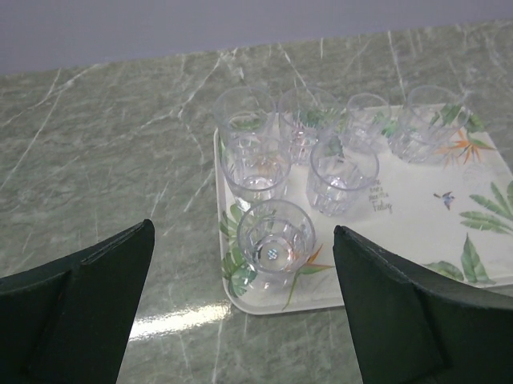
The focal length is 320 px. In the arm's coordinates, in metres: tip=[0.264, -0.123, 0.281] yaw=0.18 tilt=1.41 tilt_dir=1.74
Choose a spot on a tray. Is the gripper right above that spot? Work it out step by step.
Tray: at (457, 232)
Spot straight below the gripper: (238, 318)
Offset right in the image: about 0.304 m
Offset up in the image: about 0.117 m
Image right, in the arm's axes = (cos(yaw), sin(yaw)) = (cos(0.18), sin(0.18)) = (0.984, 0.179)
Image up, in the arm's axes = (-sin(yaw), cos(yaw)) = (-0.179, 0.984)
Move = offset right * image right + offset up * image up = 0.304 * (0.984, 0.179) + 0.117 * (-0.179, 0.984) = (0.278, 0.170) m
Target = tip + move = (0.264, -0.123) + (0.278, 0.170) = (0.542, 0.047) m
Length of the move = sqrt(0.278^2 + 0.170^2) = 0.326 m
Lined up (within 0.02 m)? 0.326 >= 0.02, so no
